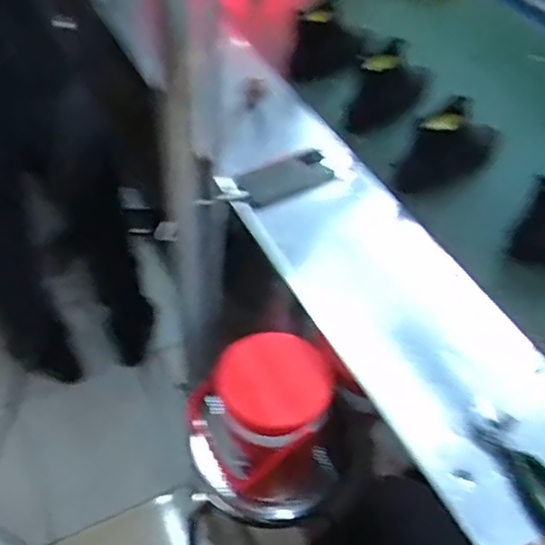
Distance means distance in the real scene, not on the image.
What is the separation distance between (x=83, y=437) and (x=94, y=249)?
520mm

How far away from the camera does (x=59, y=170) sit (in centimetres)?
135.7

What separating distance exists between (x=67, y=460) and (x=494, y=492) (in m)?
1.242

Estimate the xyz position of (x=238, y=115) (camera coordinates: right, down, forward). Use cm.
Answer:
(-6.5, -30.2, 114.7)

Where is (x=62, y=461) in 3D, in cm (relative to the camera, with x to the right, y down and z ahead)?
(-56.2, 50.6, 153.0)

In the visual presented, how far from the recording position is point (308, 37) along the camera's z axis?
3.933 feet

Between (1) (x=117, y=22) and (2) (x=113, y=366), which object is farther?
(2) (x=113, y=366)

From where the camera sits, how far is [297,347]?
0.775 m

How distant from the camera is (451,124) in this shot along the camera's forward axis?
94.6cm

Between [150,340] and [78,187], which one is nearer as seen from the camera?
[78,187]

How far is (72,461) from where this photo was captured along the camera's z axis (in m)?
1.540

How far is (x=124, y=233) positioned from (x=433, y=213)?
781 millimetres

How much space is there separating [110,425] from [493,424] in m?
1.184

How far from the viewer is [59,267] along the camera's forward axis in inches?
57.71

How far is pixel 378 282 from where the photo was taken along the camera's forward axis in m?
0.976

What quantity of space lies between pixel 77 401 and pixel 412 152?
1108 mm

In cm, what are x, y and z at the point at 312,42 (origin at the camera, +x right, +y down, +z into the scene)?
(8.0, -45.6, 119.9)

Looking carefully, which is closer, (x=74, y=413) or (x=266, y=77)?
(x=266, y=77)

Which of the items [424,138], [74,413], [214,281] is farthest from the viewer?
[74,413]

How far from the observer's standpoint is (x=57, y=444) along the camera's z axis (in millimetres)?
1533

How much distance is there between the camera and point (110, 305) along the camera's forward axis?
1.542 m

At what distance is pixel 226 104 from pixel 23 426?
3.244 feet

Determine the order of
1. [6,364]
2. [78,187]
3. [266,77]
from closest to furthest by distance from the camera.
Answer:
[266,77]
[78,187]
[6,364]
